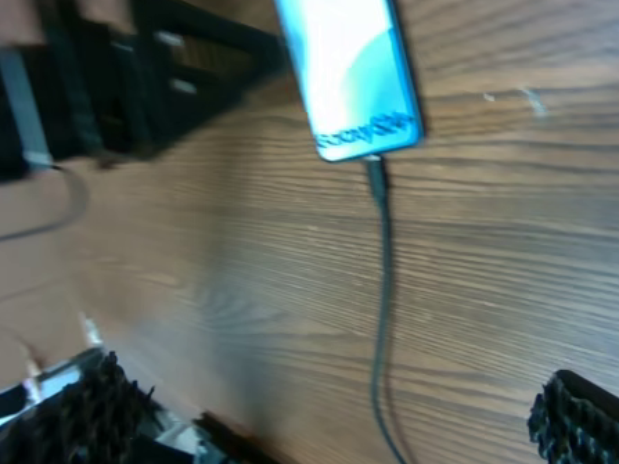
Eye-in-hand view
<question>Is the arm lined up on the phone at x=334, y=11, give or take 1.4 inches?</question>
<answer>No</answer>
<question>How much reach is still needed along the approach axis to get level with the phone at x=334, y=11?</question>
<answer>18.2 centimeters</answer>
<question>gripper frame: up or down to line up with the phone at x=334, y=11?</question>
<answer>Up</answer>
